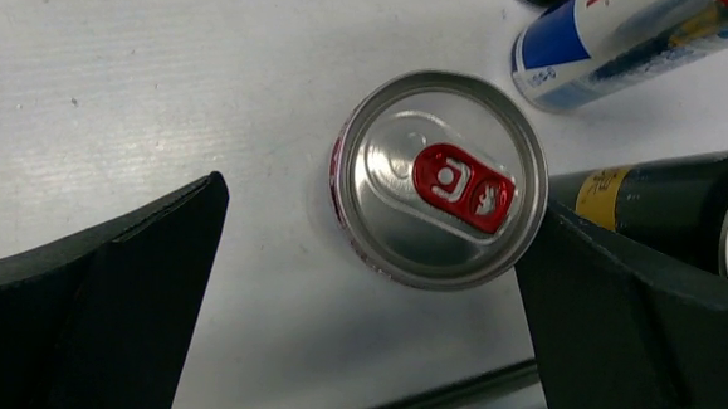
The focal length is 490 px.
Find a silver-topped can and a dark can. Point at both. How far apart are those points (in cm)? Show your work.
Silver-topped can: pixel (440, 176), depth ~ 11.3 cm
Dark can: pixel (711, 212), depth ~ 11.7 cm
Offset in the image plane ~ 6.6 cm
Depth offset = 11.7 - 11.3 = 0.4 cm
Straight-line distance = sqrt(offset in the image plane**2 + depth offset**2) = sqrt(6.6**2 + 0.4**2) = 6.6 cm
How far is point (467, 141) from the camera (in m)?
0.12
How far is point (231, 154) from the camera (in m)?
0.23
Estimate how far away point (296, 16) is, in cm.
25.0
